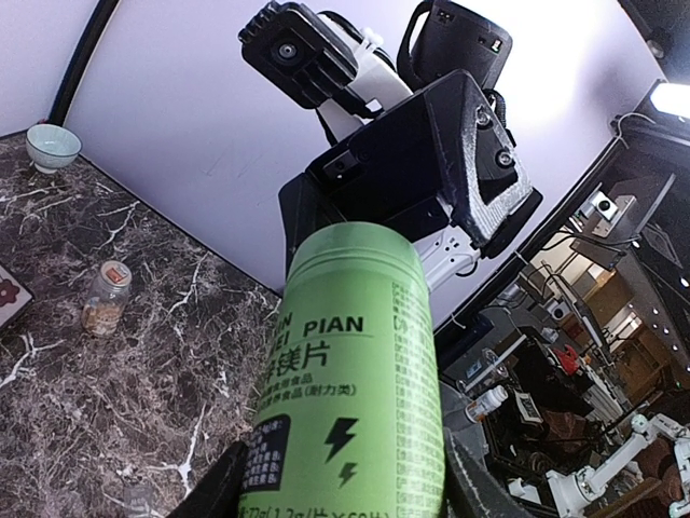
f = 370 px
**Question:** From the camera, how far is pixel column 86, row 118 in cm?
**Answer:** Roughly 64.3 centimeters.

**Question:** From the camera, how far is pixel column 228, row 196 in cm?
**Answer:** Roughly 71.6 centimeters.

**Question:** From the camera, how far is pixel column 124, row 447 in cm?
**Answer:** Roughly 31.4 centimeters.

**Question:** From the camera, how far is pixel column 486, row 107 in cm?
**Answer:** Roughly 14.8 centimeters.

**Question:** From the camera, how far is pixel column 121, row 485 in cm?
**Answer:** Roughly 28.1 centimeters.

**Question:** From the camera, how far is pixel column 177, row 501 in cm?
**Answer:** Roughly 5.9 centimeters.

